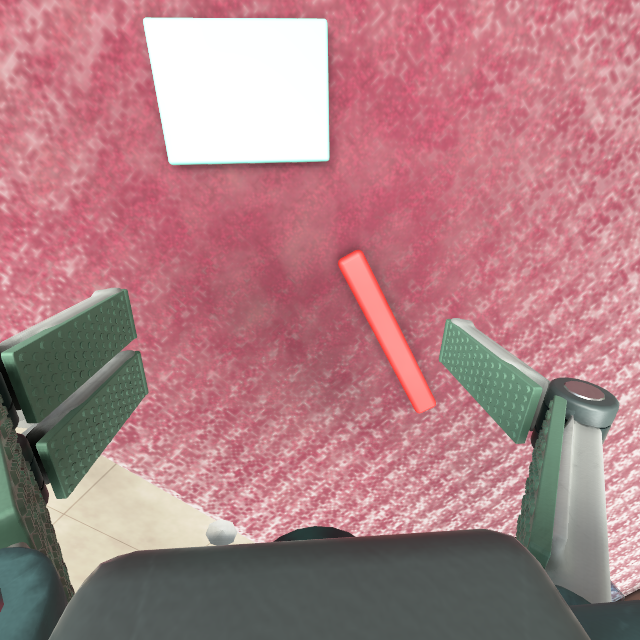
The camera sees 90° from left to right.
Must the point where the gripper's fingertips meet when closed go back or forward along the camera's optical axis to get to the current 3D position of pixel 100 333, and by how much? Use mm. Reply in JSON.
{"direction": "back", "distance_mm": 39}

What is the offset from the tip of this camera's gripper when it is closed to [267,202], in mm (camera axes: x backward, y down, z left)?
(-126, -122, 36)

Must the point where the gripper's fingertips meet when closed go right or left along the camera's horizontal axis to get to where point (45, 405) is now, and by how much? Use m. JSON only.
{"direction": "left", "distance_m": 0.079}

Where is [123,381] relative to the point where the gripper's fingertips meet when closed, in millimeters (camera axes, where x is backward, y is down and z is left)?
(21, 18, 81)

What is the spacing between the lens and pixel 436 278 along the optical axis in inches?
13.48

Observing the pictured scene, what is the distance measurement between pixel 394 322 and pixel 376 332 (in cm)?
2.2

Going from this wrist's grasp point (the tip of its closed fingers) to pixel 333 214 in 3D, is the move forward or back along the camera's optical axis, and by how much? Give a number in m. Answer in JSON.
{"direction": "forward", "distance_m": 0.135}

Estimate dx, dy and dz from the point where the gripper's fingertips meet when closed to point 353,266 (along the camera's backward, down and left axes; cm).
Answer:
(-14.3, -6.5, -4.6)

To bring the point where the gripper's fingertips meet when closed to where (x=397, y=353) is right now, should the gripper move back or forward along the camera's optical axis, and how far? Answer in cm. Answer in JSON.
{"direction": "forward", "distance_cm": 18.4}

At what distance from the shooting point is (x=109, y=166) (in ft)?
0.916

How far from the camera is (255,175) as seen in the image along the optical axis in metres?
0.291

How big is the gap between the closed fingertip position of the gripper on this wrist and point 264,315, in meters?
0.174

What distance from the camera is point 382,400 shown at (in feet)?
1.299

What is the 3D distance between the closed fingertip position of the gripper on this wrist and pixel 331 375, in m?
0.210

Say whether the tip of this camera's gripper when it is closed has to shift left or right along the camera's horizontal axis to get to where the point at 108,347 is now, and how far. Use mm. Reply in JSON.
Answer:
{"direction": "left", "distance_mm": 81}

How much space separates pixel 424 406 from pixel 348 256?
0.208 m

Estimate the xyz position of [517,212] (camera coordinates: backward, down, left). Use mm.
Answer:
(-323, -109, -199)

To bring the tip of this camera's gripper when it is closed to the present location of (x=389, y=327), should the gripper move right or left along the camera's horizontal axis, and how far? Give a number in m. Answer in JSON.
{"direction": "right", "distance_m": 0.088}

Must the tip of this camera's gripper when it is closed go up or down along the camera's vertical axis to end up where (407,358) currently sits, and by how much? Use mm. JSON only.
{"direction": "down", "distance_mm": 32}

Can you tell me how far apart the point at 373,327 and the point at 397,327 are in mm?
26
